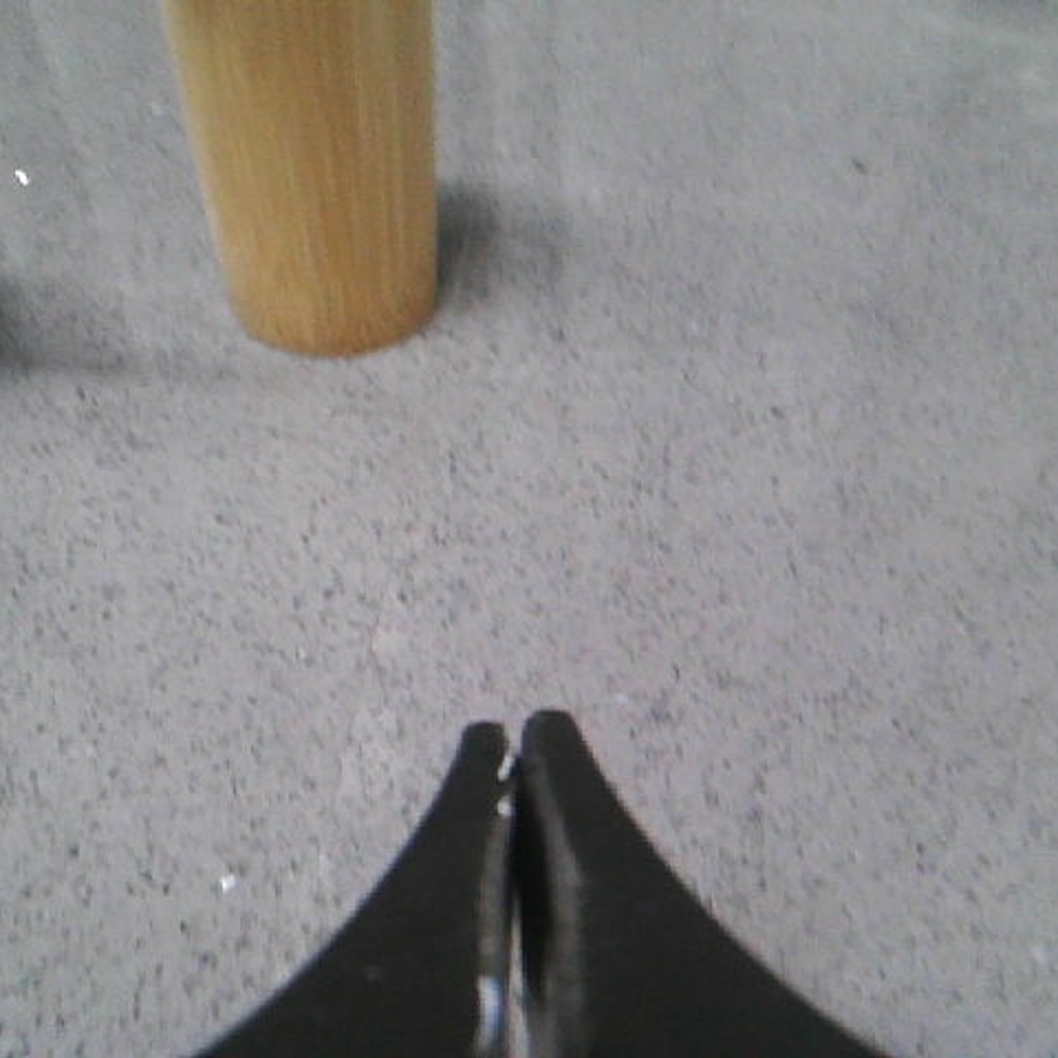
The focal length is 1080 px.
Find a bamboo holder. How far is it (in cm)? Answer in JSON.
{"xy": [309, 93], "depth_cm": 31.6}
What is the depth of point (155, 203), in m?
0.455
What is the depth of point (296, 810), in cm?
27.4
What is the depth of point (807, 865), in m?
0.269
